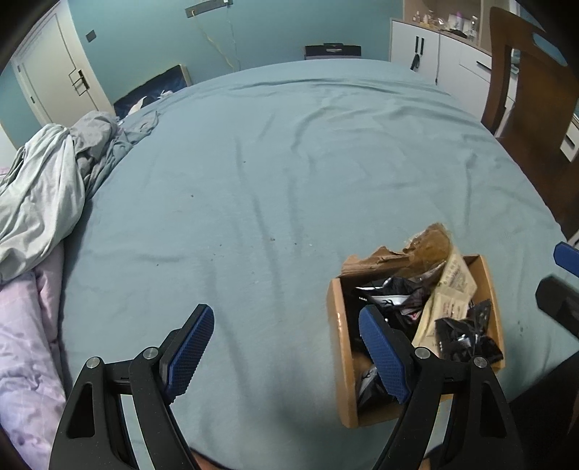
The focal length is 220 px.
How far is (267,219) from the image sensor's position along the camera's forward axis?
0.305 m

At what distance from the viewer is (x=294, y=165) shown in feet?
1.156

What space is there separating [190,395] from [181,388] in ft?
0.632

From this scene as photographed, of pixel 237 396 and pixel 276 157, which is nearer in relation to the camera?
pixel 237 396

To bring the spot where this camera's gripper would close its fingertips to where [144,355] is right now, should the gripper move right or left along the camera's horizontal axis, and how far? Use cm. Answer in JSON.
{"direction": "left", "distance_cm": 5.5}

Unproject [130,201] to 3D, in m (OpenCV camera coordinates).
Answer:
(-0.323, -0.093, 0.372)

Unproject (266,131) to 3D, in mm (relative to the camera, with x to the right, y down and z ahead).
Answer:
(-44, -236, 414)

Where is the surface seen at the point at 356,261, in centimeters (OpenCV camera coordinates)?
(5.8, 1.3, 18.2)

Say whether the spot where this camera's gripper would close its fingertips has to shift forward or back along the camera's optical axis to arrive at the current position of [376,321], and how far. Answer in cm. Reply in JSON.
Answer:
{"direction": "back", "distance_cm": 3.6}

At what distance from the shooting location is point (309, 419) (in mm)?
182

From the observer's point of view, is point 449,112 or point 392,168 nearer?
point 392,168

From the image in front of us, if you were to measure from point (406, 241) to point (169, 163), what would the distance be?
0.472 meters

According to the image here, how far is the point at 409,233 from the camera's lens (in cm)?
27.3

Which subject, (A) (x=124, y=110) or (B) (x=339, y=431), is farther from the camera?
(A) (x=124, y=110)

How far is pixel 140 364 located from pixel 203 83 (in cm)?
98.8

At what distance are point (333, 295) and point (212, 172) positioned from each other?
31.2 cm

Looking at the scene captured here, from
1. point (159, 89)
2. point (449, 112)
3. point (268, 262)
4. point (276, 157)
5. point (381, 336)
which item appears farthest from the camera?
point (159, 89)

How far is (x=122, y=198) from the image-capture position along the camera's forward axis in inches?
15.06

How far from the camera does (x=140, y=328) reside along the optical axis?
24.3 cm

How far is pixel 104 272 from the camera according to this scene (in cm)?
29.5

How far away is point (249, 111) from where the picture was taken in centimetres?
47.4

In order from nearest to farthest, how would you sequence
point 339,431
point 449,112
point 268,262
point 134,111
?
point 339,431, point 268,262, point 449,112, point 134,111

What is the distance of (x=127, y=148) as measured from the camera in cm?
48.0

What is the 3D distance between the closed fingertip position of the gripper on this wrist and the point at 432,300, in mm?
119

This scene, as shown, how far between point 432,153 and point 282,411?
48.3 cm

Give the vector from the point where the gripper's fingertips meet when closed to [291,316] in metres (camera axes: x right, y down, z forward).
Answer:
(0.004, 0.043, 0.109)

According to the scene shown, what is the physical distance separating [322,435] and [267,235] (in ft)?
0.838
